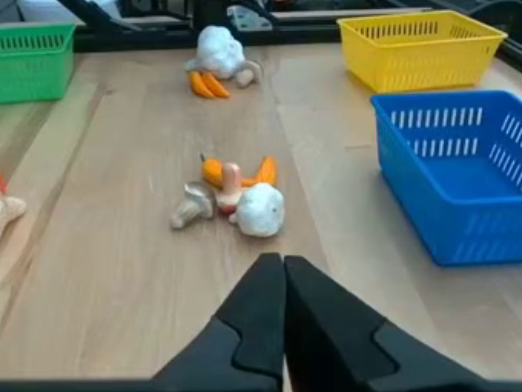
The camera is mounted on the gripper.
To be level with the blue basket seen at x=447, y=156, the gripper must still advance 29.6 cm.
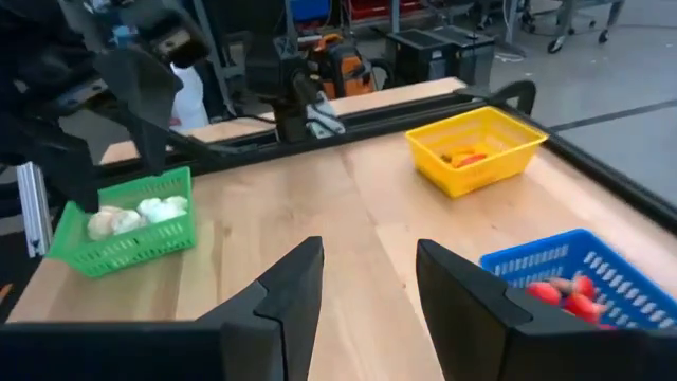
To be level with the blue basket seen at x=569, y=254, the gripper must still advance 18.4 cm.
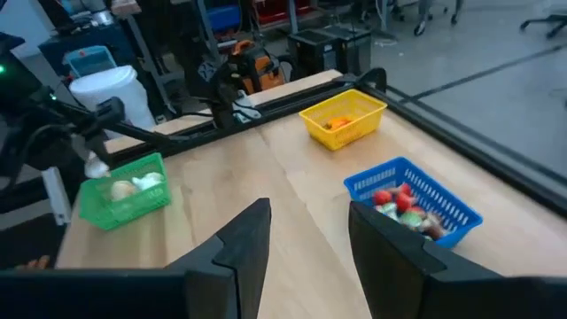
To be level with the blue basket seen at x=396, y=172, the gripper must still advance 33.3 cm.
